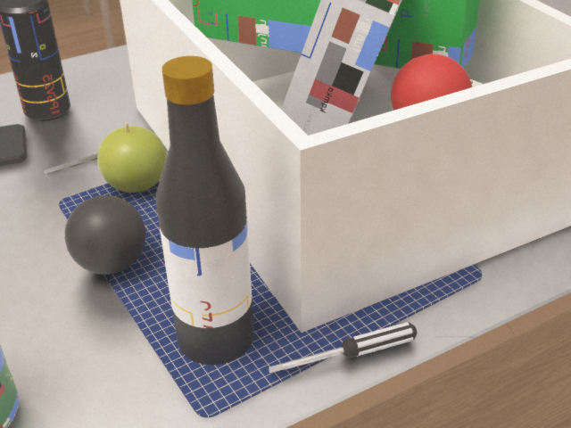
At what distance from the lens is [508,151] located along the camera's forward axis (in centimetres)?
58.8

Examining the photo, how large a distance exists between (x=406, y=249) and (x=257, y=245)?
122 mm

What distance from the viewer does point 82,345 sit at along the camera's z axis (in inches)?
23.13

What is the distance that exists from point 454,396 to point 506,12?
86.3cm

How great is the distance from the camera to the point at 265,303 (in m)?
0.618

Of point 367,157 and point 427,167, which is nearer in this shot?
point 367,157

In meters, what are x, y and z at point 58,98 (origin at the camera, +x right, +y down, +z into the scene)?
(-0.255, -0.130, 0.847)

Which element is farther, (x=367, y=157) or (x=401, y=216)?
(x=401, y=216)

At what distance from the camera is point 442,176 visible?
56.8cm

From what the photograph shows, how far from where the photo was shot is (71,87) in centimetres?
91.9

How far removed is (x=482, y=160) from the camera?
57.9 cm

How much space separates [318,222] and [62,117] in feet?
1.473

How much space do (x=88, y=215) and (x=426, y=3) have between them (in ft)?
1.123

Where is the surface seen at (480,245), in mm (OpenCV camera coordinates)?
(165, 27, 641)

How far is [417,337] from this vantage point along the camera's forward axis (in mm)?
588

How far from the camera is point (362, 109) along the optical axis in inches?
33.73
